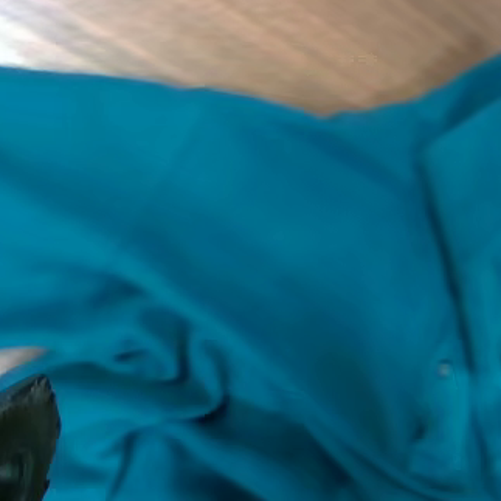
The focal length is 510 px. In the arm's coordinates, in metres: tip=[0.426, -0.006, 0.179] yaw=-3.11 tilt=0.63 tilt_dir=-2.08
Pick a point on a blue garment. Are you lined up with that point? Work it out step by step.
Blue garment: at (253, 258)
Where the gripper would land if lowered vertically: (186, 314)
Error right in the image ≈ 0.038 m
Error up in the image ≈ 0.027 m
Image right, in the arm's axes = (cos(yaw), sin(yaw)) = (cos(-3.11), sin(-3.11)) = (-1.000, -0.032)
Image up, in the arm's axes = (-sin(yaw), cos(yaw)) = (0.032, -1.000)
Move = error right * image right + error up * image up = 0.038 * (-1.000, -0.032) + 0.027 * (0.032, -1.000) = (-0.037, -0.028) m
Target = tip + move = (0.426, -0.006) + (-0.037, -0.028) = (0.389, -0.034) m
Distance to move = sqrt((-0.037)^2 + (-0.028)^2) = 0.046 m
Lined up (within 0.02 m)? 0.046 >= 0.02, so no
